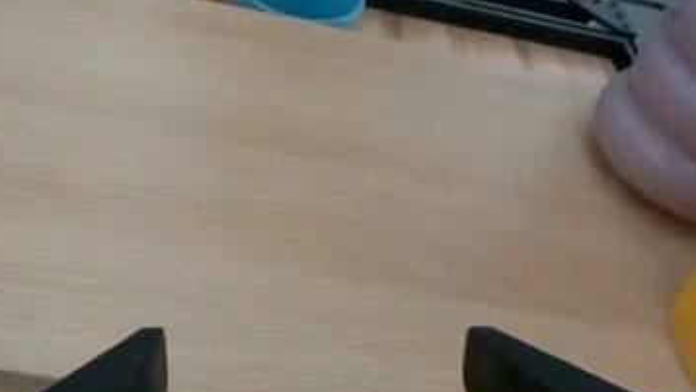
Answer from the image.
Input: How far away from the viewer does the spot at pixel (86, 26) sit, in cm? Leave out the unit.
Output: 26
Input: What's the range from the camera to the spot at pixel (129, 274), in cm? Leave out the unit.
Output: 19
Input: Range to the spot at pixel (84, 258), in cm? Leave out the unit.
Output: 19
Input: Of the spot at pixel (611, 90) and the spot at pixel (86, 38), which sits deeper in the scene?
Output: spot at pixel (611, 90)
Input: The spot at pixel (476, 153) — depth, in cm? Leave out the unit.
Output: 28
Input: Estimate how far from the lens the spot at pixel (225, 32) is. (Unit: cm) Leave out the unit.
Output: 29
